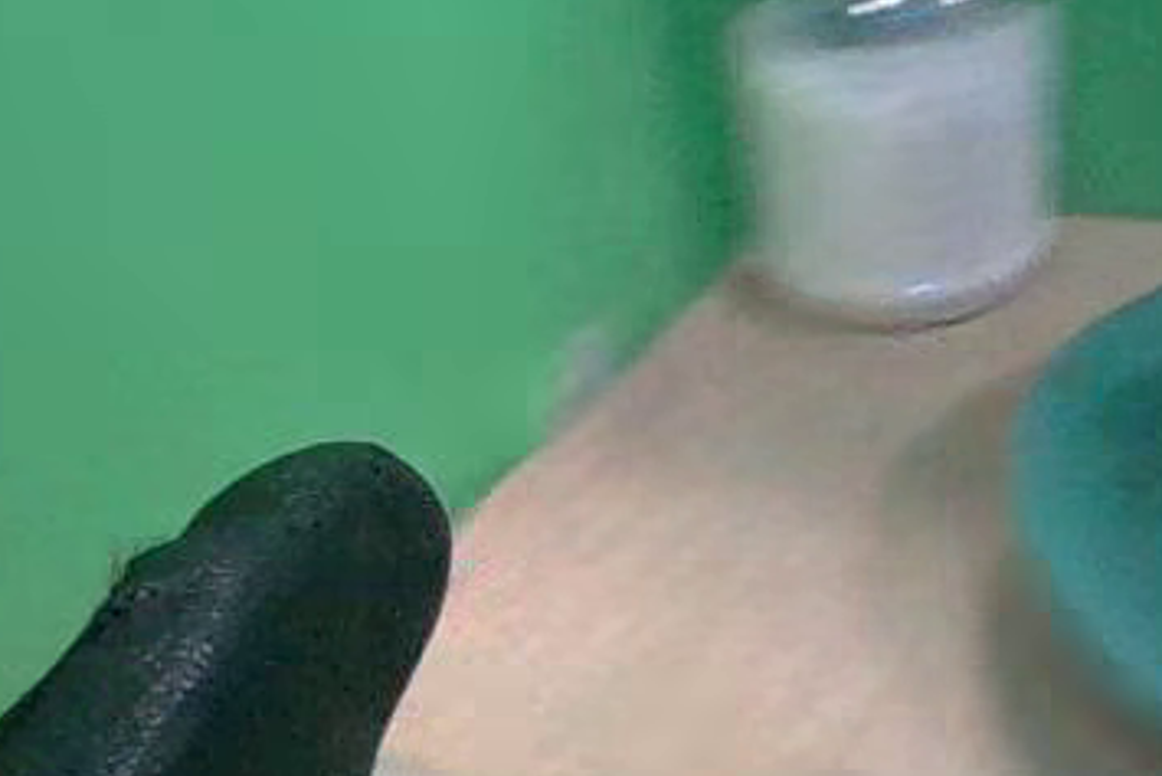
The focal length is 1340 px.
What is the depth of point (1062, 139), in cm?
47.3
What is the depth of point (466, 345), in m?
0.359
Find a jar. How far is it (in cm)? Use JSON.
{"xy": [901, 34], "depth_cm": 38.8}
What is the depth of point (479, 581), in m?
0.347
